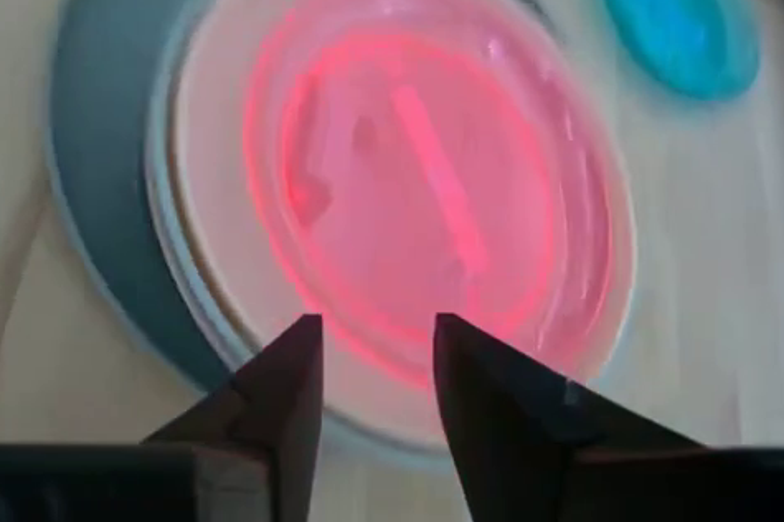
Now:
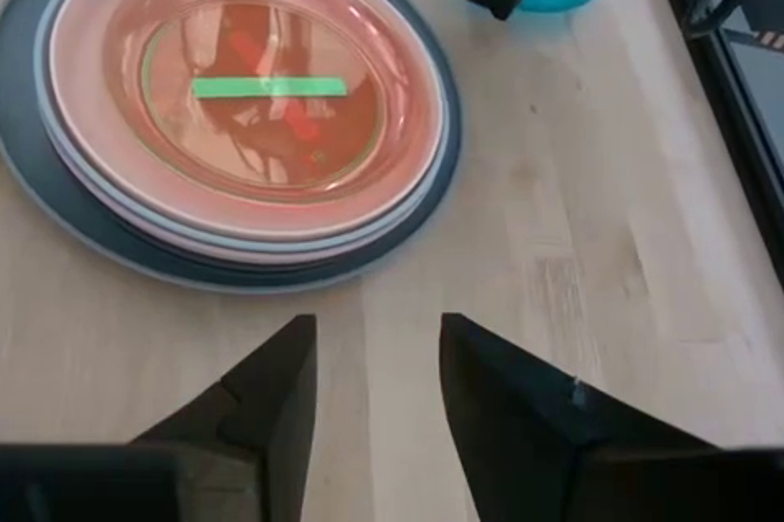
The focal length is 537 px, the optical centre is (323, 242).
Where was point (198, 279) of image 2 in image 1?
hidden
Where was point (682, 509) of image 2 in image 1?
on the gripper
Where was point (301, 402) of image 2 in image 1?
on the gripper
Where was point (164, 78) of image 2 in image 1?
[311, 158]
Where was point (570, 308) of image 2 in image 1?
hidden
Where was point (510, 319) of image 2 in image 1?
hidden
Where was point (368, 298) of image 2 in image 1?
hidden
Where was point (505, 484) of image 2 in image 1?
on the gripper
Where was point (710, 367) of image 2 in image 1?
out of view
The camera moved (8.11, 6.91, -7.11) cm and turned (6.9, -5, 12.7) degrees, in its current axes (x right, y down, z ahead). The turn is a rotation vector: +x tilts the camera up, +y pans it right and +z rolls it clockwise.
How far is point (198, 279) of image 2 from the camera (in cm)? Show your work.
Match in image 1: hidden, so can't triangulate
Estimated depth: about 24.1 cm
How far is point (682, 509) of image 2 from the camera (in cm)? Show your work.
Match in image 1: it moves with the camera, so can't triangulate
Estimated depth: about 4.3 cm
